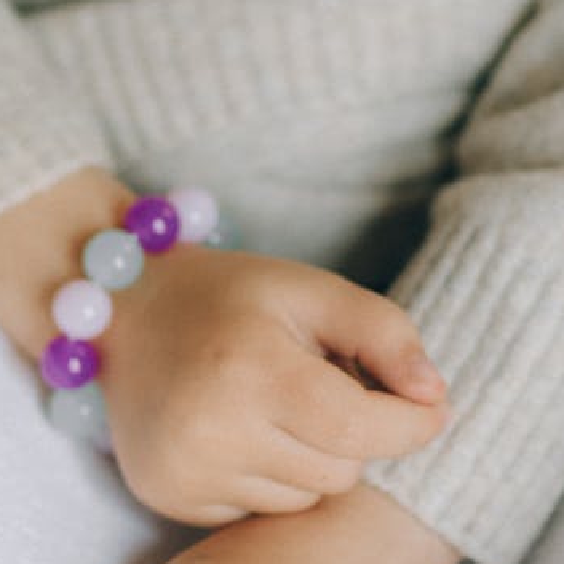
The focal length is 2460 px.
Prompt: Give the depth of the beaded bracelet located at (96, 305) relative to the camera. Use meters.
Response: 0.494m.

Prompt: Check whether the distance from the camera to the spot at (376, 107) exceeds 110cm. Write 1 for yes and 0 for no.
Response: 0

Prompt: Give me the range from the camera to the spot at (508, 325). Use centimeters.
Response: 49.1cm.

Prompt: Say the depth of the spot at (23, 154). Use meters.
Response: 0.505m.

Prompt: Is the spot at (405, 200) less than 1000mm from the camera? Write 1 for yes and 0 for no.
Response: 1

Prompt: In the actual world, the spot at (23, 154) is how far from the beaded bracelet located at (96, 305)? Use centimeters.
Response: 3.7cm.

